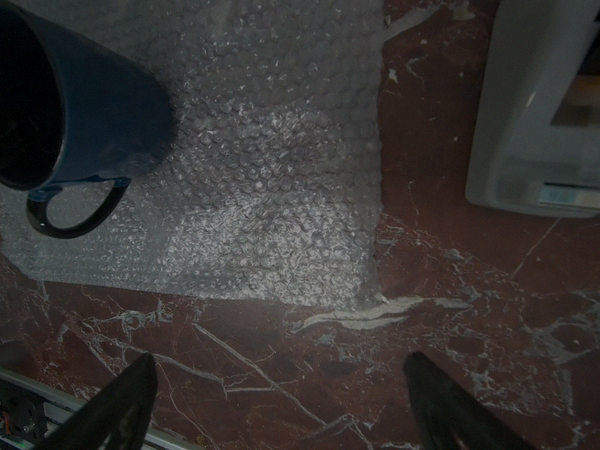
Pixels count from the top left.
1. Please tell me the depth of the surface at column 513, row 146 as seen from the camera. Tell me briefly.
The surface at column 513, row 146 sits about 13.2 cm away.
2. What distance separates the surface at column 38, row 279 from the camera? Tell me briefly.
27.2 cm, roughly.
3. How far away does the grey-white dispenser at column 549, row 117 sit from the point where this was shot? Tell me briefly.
Estimated at 12.3 cm.
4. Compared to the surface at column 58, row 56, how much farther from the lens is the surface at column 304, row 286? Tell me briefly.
That's about 9.1 cm.
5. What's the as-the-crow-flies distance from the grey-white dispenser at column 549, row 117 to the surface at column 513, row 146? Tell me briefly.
I'd say 1.5 cm.
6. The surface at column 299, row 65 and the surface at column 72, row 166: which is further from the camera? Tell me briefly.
The surface at column 299, row 65, I'd say.
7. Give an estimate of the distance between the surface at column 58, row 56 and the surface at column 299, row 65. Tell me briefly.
Somewhere around 13.2 cm.
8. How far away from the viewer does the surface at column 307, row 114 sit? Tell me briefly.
Somewhere near 17.6 cm.
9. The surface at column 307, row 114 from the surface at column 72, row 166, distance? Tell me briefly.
14.5 cm or so.
